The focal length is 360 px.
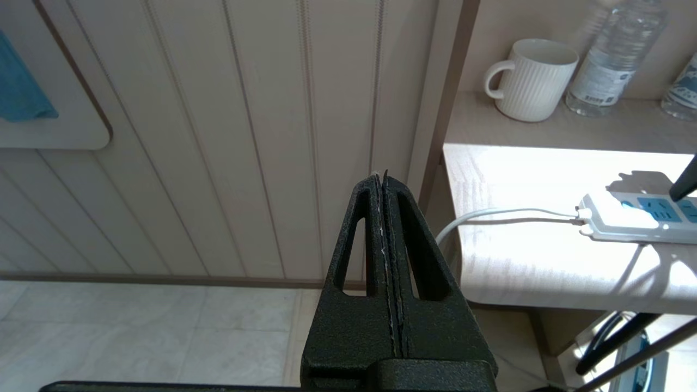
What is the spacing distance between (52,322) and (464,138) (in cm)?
143.0

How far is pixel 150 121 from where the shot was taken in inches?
30.71

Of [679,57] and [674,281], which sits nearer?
[674,281]

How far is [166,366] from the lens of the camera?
1.090 meters

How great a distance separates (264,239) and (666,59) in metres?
0.992

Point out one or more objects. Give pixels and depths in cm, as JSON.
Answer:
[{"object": "power strip", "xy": [627, 218], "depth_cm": 42.1}]

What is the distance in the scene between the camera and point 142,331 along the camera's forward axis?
116.4 centimetres

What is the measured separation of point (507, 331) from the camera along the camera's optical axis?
1.189 m

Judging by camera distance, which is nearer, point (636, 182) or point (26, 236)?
point (636, 182)

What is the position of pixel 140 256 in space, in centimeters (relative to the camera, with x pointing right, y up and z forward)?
(-69.9, -17.8, 117.4)

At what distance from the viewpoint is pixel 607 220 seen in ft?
1.372

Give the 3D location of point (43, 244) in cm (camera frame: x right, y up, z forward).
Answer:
(-99.0, -13.5, 114.3)

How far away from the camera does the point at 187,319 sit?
1.187 m

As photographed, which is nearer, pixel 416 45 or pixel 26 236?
pixel 416 45

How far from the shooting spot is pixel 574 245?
1.399ft

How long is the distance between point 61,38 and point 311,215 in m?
0.639

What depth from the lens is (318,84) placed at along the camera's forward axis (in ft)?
2.325

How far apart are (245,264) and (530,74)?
987 mm
